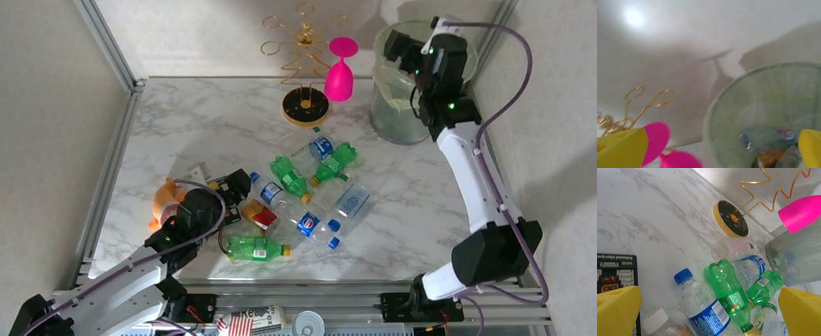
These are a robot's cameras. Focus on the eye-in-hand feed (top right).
Please tell me if, in the camera image, the end effector must shift up or down to be aimed at the bin seen at (769, 141).
[1] up [2] down
2

Is the gripper to the left of the bin seen at (769, 141) in the image?
[1] No [2] Yes
2

What's the depth to the bin seen at (769, 141)?
[1] 11.7cm [2] 39.7cm [3] 6.4cm [4] 21.6cm
2

